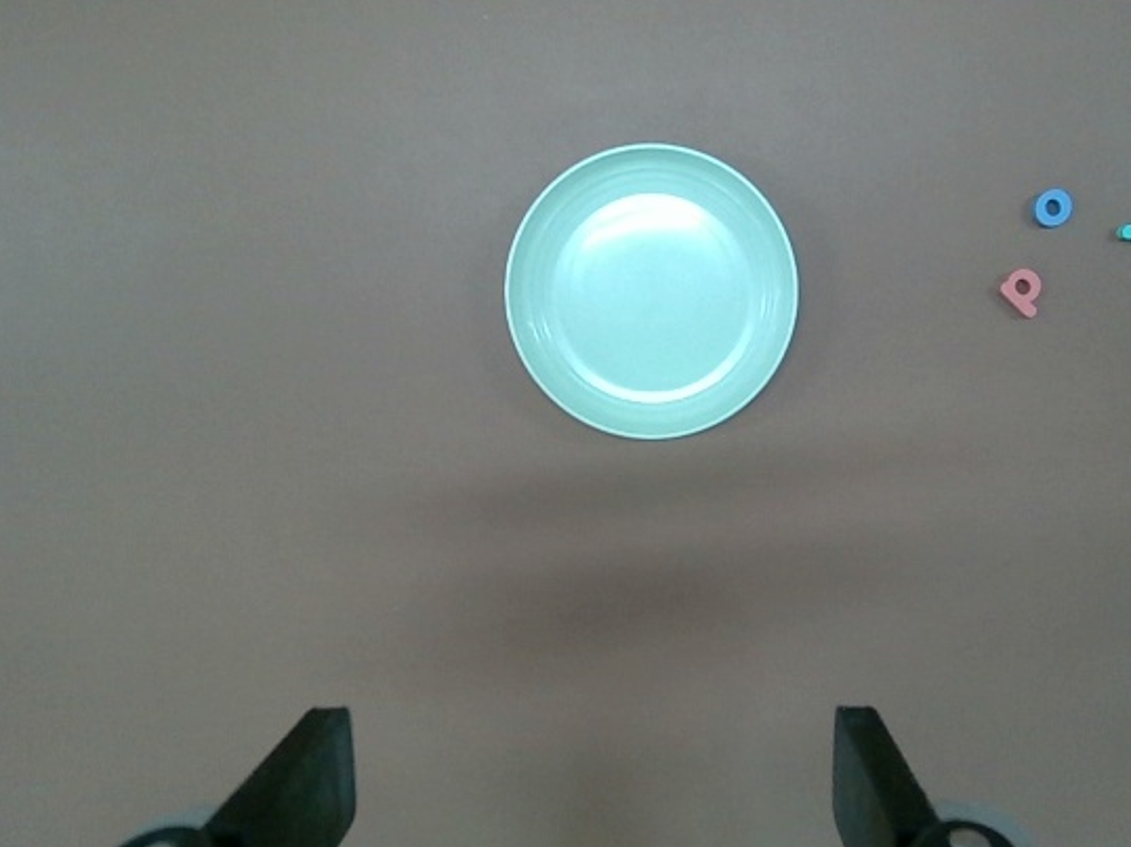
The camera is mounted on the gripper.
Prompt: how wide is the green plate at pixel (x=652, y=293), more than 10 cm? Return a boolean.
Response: True

